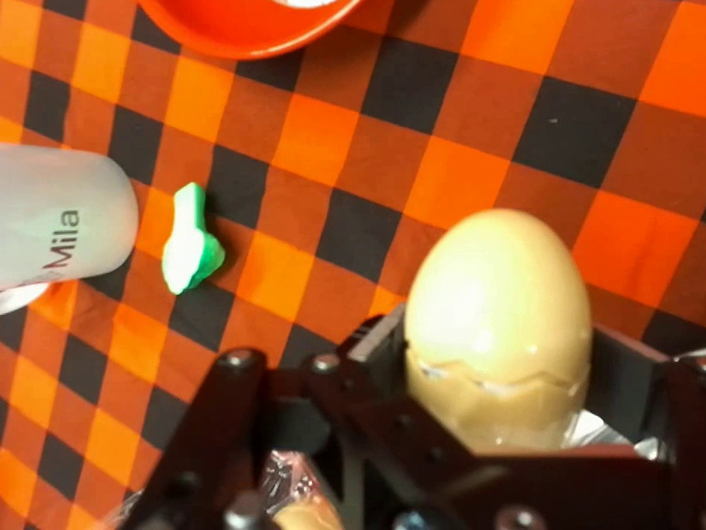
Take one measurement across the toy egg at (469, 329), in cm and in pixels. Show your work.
Physical size ≈ 4.8 cm
Endpoints: (404, 331), (591, 327)
Apparent size = √((591 - 404)² + (331 - 327)²) = 187 px
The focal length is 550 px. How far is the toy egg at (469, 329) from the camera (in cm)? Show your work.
Distance from the camera = focal length × physical size / apparent size = 550 × 4.8 / 187 = 14.1 cm
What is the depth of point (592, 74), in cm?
24.7
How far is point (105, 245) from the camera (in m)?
0.339
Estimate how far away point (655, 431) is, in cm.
12.5
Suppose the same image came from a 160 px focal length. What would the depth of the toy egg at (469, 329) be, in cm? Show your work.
Distance from the camera = focal length × physical size / apparent size = 160 × 4.8 / 187 = 4.1 cm
